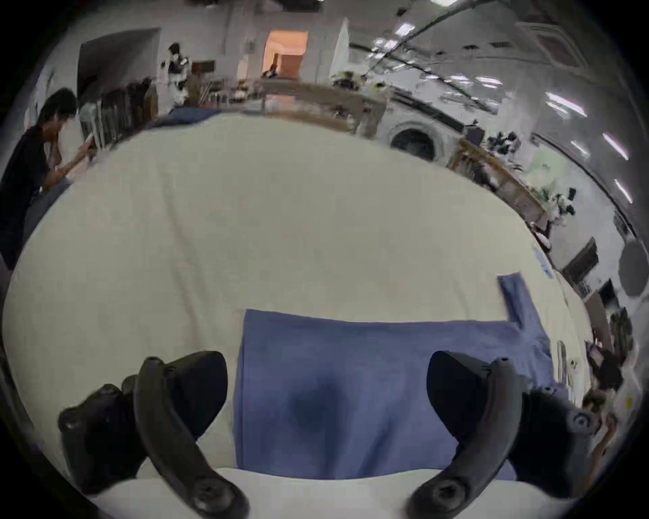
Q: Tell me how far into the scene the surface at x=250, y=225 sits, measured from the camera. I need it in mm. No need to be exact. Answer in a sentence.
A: The surface at x=250, y=225 lies at roughly 237 mm from the camera.
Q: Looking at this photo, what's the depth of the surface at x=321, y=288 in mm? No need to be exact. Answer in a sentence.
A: The z-distance from the camera to the surface at x=321, y=288 is 206 mm.
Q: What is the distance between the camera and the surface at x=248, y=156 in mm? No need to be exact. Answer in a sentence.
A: The surface at x=248, y=156 lies at roughly 355 mm from the camera.
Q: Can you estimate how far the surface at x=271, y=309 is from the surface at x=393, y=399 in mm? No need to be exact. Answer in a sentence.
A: As the crow flies, the surface at x=393, y=399 to the surface at x=271, y=309 is 150 mm.
